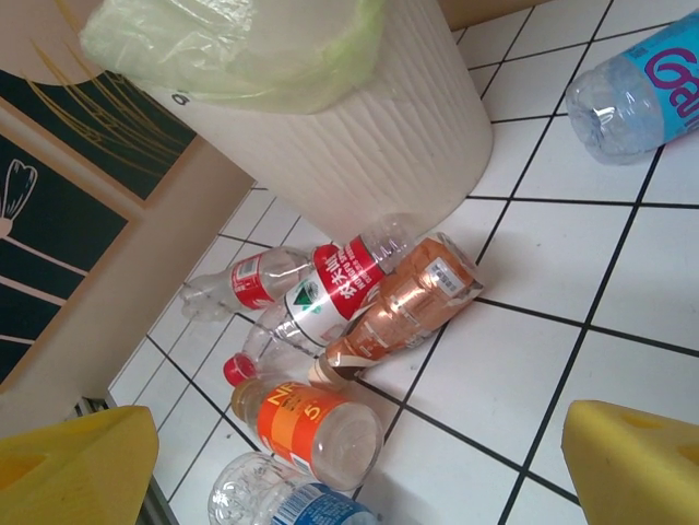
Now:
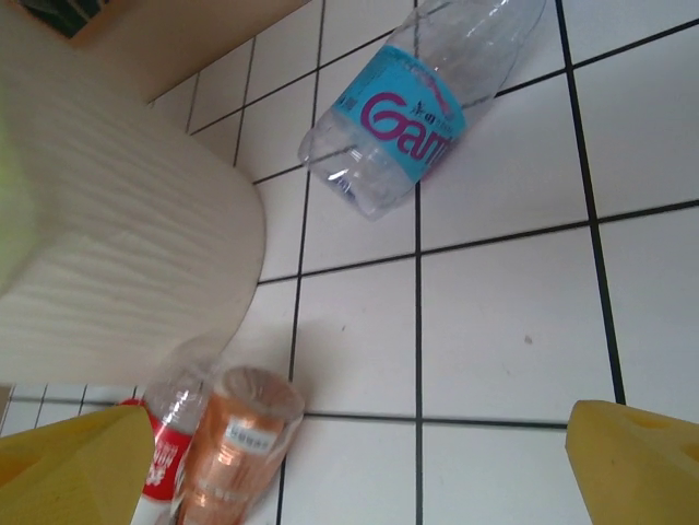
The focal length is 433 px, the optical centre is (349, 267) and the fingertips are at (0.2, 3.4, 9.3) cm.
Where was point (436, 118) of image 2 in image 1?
out of view
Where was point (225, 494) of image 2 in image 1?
[406, 313]
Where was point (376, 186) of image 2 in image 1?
[629, 131]
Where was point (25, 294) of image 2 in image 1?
[338, 115]
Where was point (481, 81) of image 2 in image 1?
out of view
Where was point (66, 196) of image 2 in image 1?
[392, 58]
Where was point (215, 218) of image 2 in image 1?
[463, 128]
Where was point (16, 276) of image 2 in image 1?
[342, 99]
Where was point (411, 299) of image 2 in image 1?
[615, 237]
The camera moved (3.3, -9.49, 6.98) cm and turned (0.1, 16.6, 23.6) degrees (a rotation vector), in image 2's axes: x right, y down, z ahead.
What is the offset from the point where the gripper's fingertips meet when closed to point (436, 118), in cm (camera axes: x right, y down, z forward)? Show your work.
Match in image 1: out of view, so can't triangulate
Estimated depth ≈ 23.8 cm
Right of the camera = (x − centre x) × depth / focal length = (436 − 349) × 23.8 / 433 = 4.8 cm
Down from the camera = (y − centre y) × depth / focal length = (118 − 267) × 23.8 / 433 = -8.2 cm
Offset = (right, down, depth) − fingertips = (4.8, -8.2, 23.8) − (0.2, 3.4, 9.3) = (4.6, -11.6, 14.5) cm
Between the fingers? no
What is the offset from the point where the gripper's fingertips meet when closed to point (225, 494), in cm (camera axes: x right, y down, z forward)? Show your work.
Match in image 1: (406, 313)
Lens distortion: small
Corrected for the turn = (406, 313) rotated by (-0.1, -16.6, -23.6) degrees = (297, 313)
Shift in y = 313 − 494 = -181 px
Pixels from centre = 313 − 267 = 46 px
Depth = (focal length × move down − pixels from centre × move ahead) / shift = (433 × (-9.49) − 46 × 6.98) / (-181) = (-4109.17 − 321.08) / (-181) = -4430.25 / (-181) = 24.5 cm
Right of the camera ≈ -7.1 cm
Down from the camera ≈ 13.0 cm
Offset = (right, down, depth) − fingertips = (-7.1, 13.0, 24.5) − (0.2, 3.4, 9.3) = (-7.3, 9.6, 15.2) cm
Between the fingers? no
